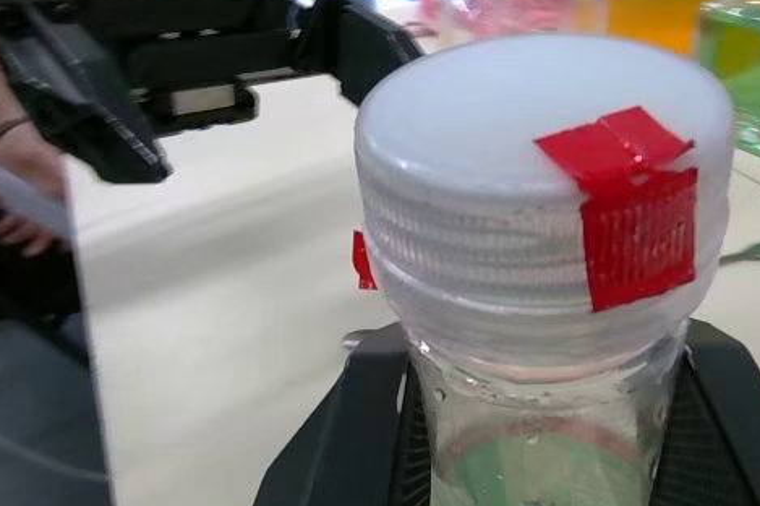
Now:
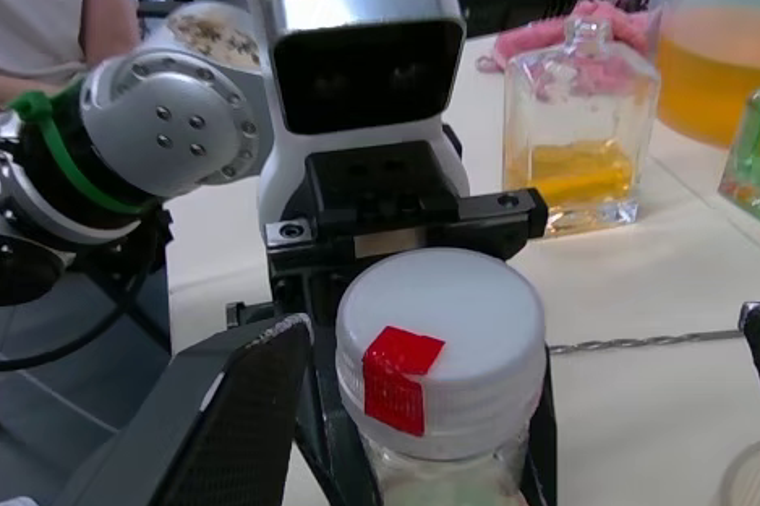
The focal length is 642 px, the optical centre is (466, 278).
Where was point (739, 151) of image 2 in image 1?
hidden
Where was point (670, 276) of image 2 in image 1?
hidden
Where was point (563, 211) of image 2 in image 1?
hidden
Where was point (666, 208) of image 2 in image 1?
hidden
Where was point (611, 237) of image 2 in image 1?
hidden
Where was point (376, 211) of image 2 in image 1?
moved
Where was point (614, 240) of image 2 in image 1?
hidden
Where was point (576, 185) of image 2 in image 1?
hidden
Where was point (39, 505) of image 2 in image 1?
out of view
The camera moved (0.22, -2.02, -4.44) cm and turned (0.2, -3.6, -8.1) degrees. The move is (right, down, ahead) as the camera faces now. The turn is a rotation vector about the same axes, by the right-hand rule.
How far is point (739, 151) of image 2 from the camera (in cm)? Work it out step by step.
Match in image 1: hidden, so can't triangulate
Depth ~ 47.2 cm
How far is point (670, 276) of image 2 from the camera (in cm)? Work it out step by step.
Match in image 1: hidden, so can't triangulate
Depth ~ 42.7 cm
